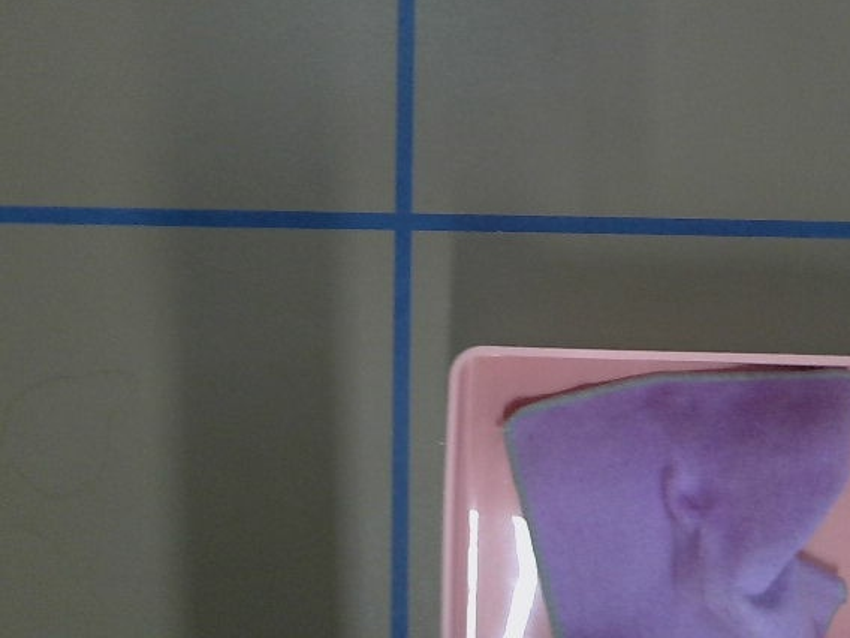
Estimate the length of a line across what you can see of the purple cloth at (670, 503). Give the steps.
Actual size: about 17.8 cm
Endpoints: (523, 503), (831, 503)
Size in the image = 831 - 523 = 308 px
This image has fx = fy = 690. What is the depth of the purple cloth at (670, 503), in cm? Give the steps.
Depth = focal length * actual size / size in the image = 690 * 17.8 / 308 = 39.9 cm
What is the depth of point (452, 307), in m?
0.409
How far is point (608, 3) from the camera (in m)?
0.414
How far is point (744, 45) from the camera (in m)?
0.417
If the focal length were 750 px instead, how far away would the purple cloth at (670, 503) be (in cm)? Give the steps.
Depth = focal length * actual size / size in the image = 750 * 17.8 / 308 = 43.3 cm
